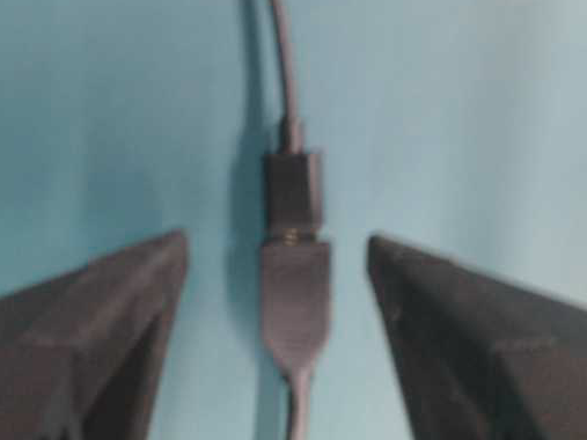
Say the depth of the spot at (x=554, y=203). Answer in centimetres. 18.7 cm
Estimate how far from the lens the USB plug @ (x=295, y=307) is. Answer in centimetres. 16.3 cm
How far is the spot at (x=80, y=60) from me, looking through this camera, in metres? 0.149 m
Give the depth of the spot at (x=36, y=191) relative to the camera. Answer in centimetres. 15.1 cm
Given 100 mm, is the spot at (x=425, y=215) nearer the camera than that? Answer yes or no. no
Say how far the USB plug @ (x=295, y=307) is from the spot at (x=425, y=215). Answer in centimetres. 3.9 cm
